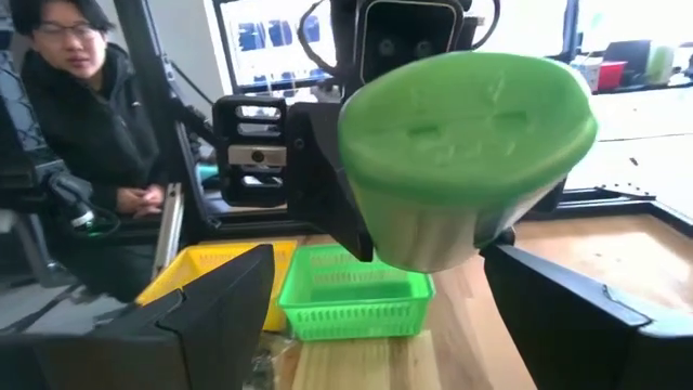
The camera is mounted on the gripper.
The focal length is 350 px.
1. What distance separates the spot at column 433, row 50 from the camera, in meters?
Depth: 0.179 meters.
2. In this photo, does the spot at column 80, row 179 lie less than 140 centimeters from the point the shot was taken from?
yes
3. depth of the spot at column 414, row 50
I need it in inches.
It's roughly 7.0 inches from the lens.
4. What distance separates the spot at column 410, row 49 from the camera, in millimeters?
178 millimeters from the camera.
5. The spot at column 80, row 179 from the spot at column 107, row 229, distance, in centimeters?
10.0 centimeters
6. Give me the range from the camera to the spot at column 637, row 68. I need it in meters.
Looks like 1.912 meters.
